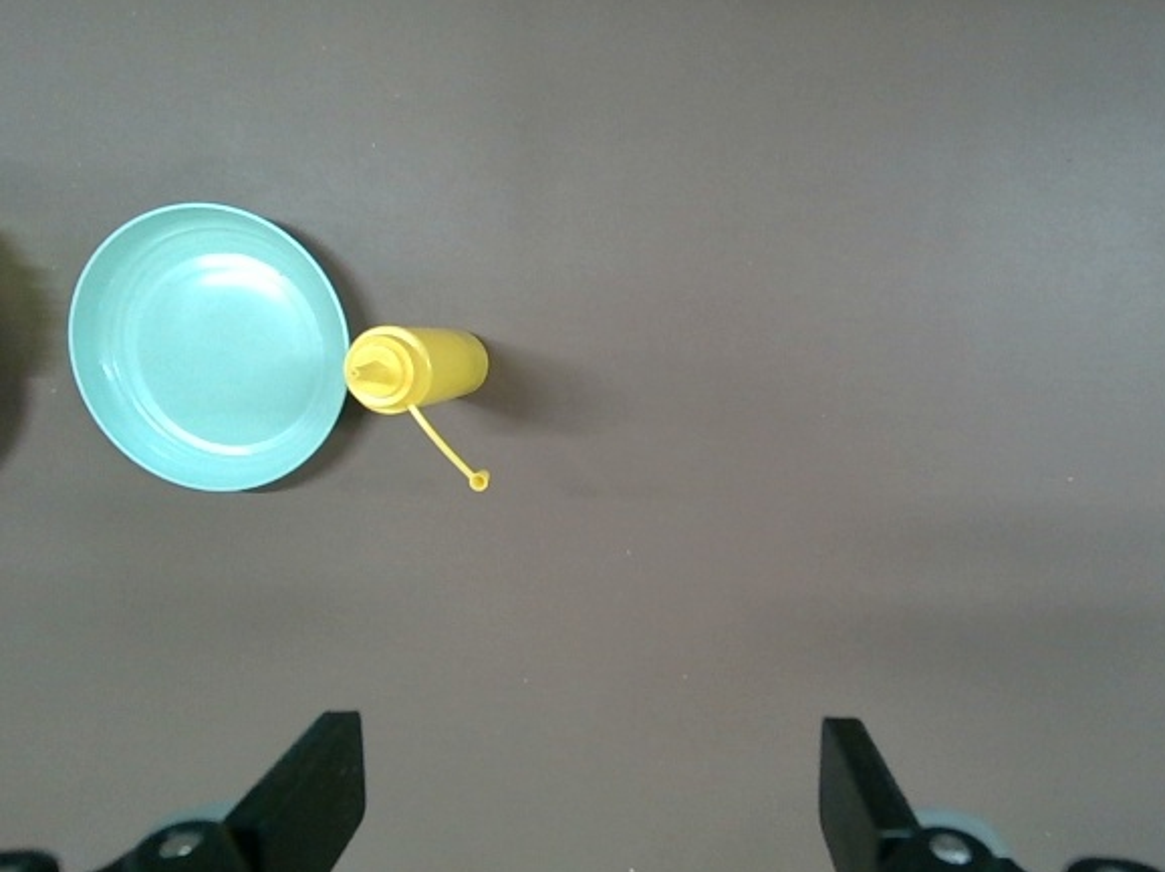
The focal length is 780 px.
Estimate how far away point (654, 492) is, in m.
0.57
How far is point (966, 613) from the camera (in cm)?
57.4
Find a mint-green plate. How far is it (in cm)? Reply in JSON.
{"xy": [208, 335], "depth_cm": 55.5}
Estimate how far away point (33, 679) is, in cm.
60.8
